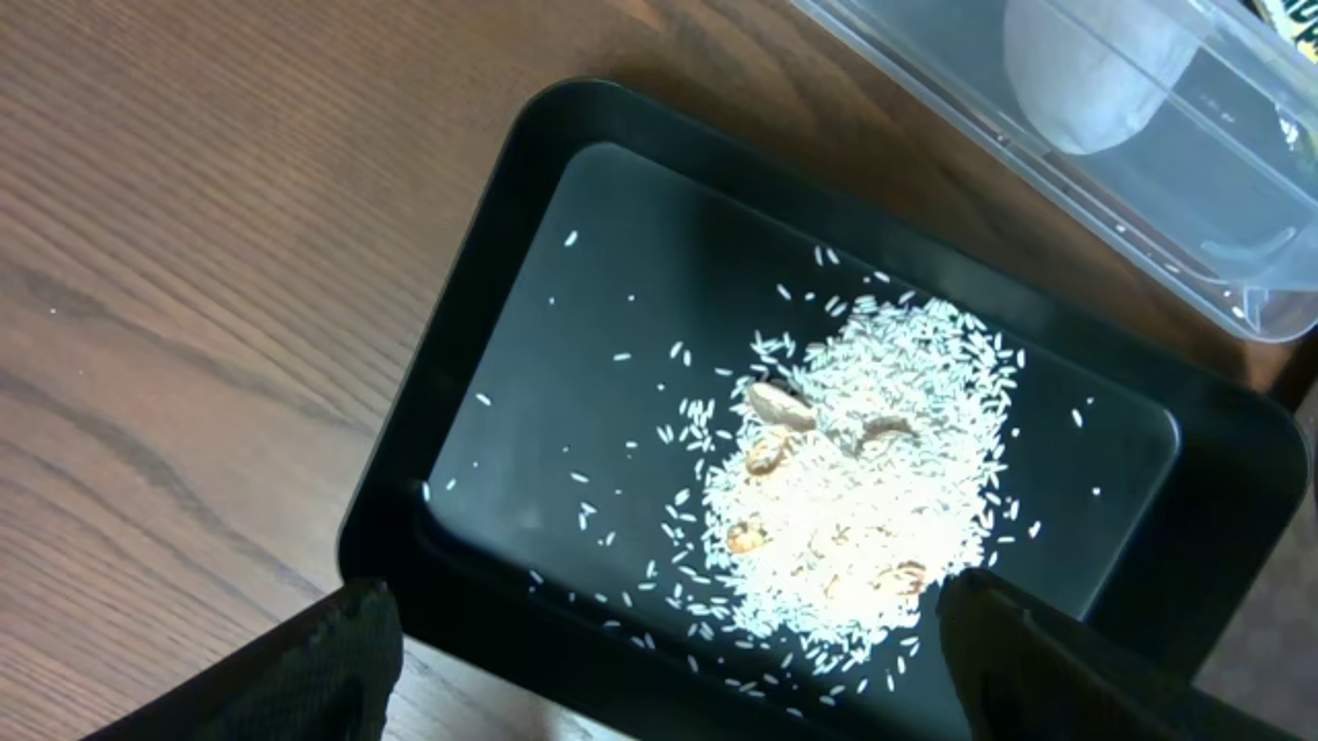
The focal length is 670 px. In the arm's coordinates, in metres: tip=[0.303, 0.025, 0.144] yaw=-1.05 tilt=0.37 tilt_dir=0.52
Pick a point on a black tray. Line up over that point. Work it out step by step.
Black tray: pixel (697, 223)
Spot straight below the gripper: (660, 427)
Error right in the image: about 0.013 m
Error up in the image: about 0.075 m
Image right, in the arm's axes = (cos(yaw), sin(yaw)) = (cos(-1.05), sin(-1.05)) = (0.498, -0.867)
Image up, in the arm's axes = (-sin(yaw), cos(yaw)) = (0.867, 0.498)
Move = error right * image right + error up * image up = 0.013 * (0.498, -0.867) + 0.075 * (0.867, 0.498) = (0.071, 0.026) m
Target = tip + move = (0.303, 0.025) + (0.071, 0.026) = (0.374, 0.051) m
Length of the move = sqrt(0.071^2 + 0.026^2) = 0.076 m
Lined up before moving (within 0.02 m)? 0.076 >= 0.02, so no
